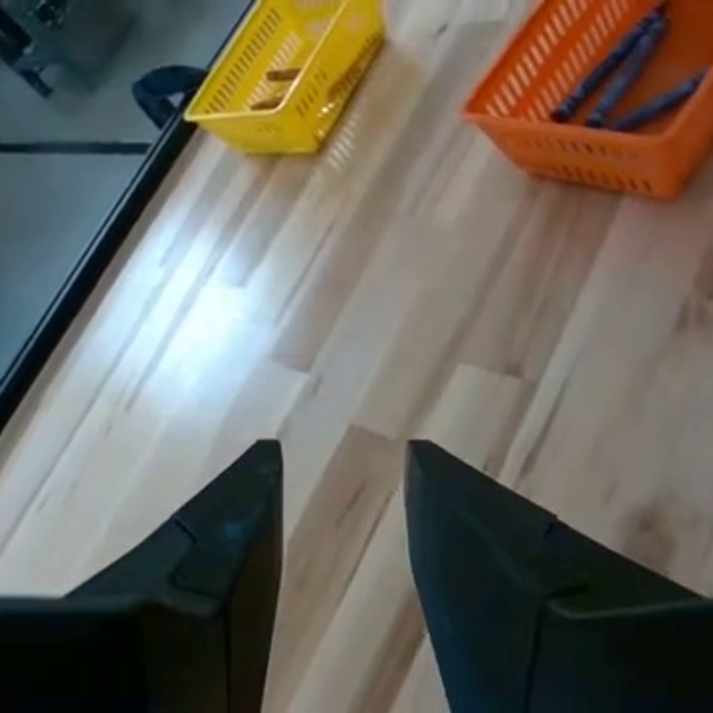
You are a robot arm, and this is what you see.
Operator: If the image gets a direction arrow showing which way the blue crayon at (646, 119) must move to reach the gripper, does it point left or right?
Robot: left
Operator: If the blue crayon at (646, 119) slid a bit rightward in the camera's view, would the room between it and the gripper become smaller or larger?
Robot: larger
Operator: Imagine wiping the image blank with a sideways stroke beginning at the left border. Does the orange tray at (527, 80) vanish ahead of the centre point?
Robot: no
